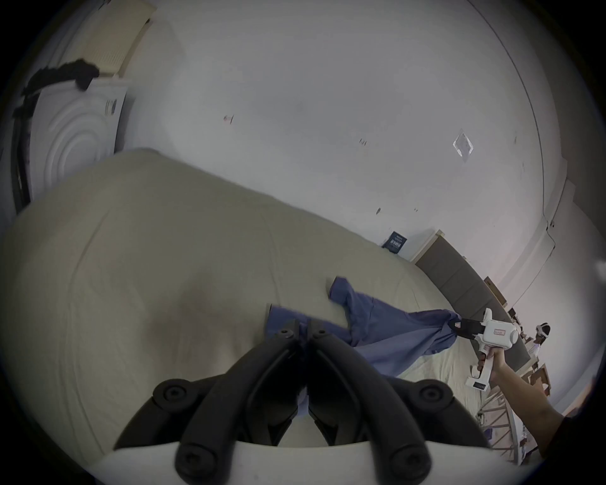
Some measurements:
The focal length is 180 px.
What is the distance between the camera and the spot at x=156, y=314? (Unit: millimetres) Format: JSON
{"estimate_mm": 206}
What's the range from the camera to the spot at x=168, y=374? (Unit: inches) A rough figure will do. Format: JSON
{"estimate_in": 6}
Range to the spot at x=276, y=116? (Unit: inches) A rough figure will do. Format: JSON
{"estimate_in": 27}
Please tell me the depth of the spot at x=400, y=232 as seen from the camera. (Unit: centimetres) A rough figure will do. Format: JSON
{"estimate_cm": 116}
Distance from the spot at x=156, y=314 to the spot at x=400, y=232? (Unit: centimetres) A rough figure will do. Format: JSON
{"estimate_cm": 134}
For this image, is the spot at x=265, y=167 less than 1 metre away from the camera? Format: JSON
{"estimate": true}
